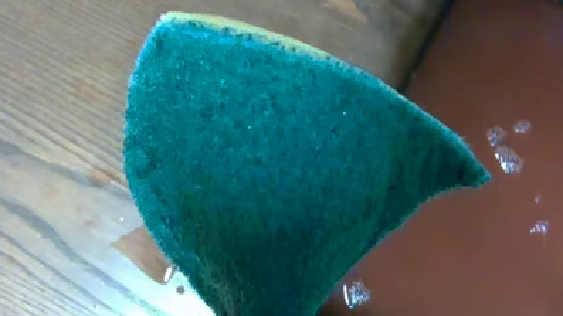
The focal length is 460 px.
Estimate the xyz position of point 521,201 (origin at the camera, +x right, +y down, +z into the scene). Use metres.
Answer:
(0.157, 0.029, 0.306)

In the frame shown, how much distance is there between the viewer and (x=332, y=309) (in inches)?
12.47

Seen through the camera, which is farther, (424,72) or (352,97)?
(424,72)

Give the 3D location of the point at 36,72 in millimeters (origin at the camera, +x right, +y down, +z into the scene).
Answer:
(-185, -64, 343)

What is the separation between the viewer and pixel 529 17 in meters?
0.302

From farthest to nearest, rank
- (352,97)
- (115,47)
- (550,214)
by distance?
(115,47), (550,214), (352,97)

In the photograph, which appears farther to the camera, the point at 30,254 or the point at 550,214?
the point at 30,254

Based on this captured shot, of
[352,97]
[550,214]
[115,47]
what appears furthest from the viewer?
[115,47]

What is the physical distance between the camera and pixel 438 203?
31.0 centimetres

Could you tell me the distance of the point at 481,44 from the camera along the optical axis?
0.305m

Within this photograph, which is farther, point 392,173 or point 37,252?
point 37,252

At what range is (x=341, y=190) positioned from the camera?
7.5cm

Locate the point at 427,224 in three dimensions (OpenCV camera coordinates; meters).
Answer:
(0.098, 0.045, 0.311)

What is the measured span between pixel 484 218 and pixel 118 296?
26.7cm

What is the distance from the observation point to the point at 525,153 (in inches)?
12.01

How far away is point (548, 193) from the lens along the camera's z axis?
0.996 ft

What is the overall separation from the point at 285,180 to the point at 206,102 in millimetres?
18

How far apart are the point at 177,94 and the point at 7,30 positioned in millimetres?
339

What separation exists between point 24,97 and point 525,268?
1.238 feet

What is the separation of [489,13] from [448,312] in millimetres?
199

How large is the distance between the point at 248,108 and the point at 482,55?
0.900 ft

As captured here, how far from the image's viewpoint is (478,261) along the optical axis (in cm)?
30.8

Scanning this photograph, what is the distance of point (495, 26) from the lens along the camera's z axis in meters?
0.304
